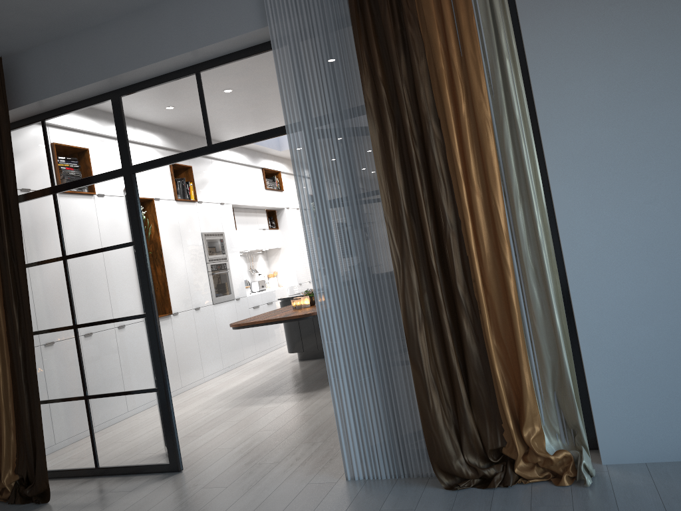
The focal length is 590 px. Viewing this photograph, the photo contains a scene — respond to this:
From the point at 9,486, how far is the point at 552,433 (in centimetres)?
358

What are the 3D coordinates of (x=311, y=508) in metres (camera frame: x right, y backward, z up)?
(-0.15, -3.08, -1.40)

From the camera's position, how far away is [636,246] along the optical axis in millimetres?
2912

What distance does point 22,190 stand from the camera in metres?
4.47

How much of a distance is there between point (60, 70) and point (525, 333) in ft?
11.4

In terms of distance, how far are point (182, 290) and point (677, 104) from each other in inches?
238

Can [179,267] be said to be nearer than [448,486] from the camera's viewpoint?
No

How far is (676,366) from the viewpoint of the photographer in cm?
287

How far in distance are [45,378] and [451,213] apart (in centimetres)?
333

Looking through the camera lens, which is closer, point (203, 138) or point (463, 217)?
point (463, 217)

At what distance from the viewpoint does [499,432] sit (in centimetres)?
300

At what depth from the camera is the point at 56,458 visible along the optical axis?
442 centimetres

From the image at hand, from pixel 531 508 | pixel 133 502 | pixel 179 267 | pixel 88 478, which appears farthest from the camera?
pixel 179 267

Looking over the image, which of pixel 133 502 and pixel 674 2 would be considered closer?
pixel 674 2

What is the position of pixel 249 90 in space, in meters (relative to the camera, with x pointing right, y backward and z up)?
(-0.59, -3.83, 0.97)

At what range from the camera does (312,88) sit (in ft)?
11.1

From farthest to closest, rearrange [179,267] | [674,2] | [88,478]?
[179,267], [88,478], [674,2]

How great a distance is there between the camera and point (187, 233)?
308 inches

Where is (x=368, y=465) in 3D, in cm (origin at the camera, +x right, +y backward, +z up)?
(16, -332, -127)

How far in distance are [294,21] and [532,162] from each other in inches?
62.6

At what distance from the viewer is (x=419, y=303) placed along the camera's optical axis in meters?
3.09

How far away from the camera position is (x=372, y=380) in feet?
10.9

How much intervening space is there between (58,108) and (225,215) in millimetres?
4583
